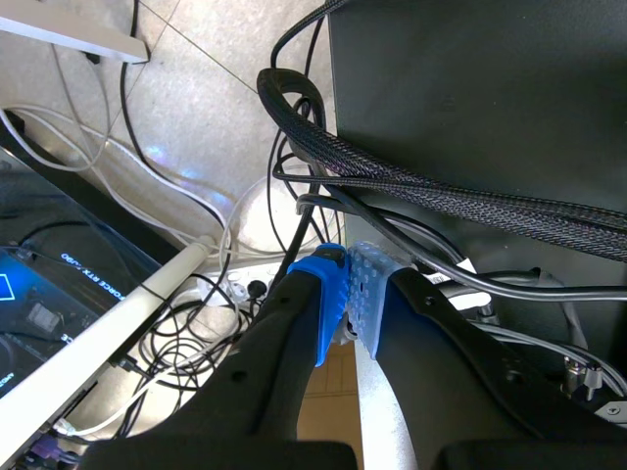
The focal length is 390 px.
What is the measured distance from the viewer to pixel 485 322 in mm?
195
